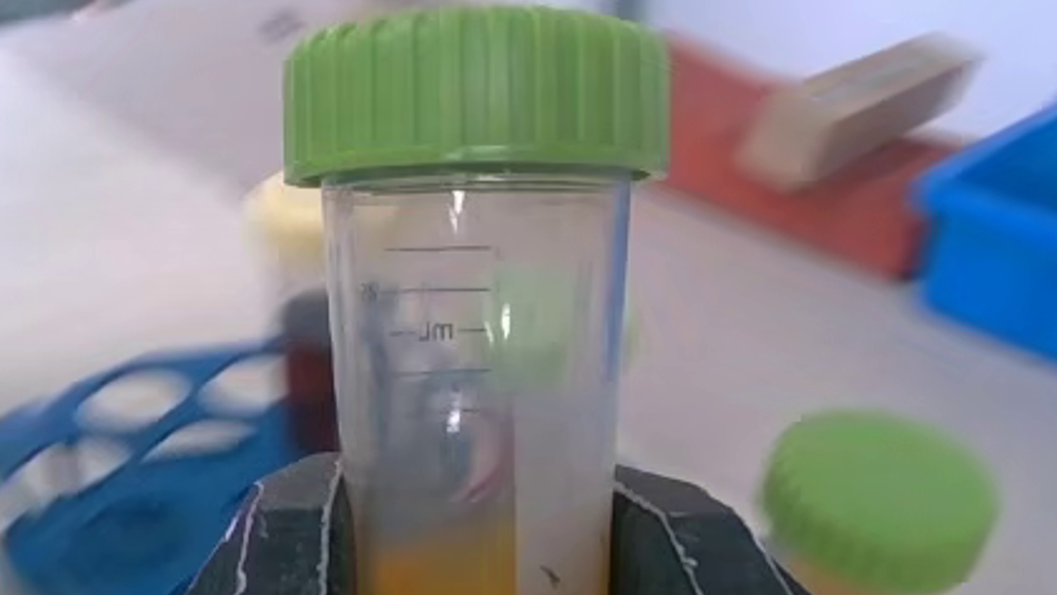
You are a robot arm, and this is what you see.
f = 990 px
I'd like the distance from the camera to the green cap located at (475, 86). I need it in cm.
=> Approx. 7.3 centimetres
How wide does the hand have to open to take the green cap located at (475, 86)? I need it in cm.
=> Approx. 1.1 centimetres
